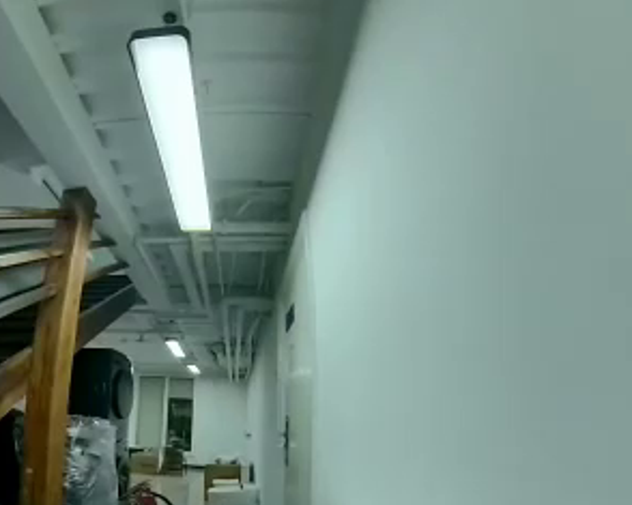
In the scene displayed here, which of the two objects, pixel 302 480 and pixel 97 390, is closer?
pixel 302 480

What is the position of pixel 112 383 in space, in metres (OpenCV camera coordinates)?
(-1.595, 0.989, 2.104)

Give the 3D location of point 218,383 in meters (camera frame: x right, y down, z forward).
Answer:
(-1.263, 1.727, 3.990)

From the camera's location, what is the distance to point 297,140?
71.23 inches

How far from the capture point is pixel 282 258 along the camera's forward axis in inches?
97.69

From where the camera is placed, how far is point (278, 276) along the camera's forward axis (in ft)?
8.69

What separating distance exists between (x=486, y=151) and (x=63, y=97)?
1.50 meters

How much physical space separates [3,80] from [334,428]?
1799 mm

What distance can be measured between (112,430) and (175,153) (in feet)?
5.59

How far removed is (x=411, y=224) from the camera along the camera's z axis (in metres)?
0.71

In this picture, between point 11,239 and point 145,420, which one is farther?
point 145,420

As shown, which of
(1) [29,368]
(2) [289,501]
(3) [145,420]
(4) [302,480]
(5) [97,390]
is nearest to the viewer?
(1) [29,368]

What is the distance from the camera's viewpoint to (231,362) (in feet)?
11.90

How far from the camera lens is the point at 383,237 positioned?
0.84 metres

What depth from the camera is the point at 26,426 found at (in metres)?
0.87

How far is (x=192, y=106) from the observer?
3.813 ft

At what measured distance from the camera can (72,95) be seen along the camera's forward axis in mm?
1204

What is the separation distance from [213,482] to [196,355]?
189.7cm

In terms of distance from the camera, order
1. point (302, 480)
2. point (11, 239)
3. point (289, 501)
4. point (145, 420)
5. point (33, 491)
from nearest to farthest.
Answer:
point (33, 491) < point (302, 480) < point (289, 501) < point (11, 239) < point (145, 420)

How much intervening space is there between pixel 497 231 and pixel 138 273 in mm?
2534

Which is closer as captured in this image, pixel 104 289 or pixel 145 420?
pixel 104 289

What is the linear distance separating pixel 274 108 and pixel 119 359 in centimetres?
221.9

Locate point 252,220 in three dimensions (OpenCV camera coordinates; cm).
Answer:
(-39.0, -21.2, 210.8)
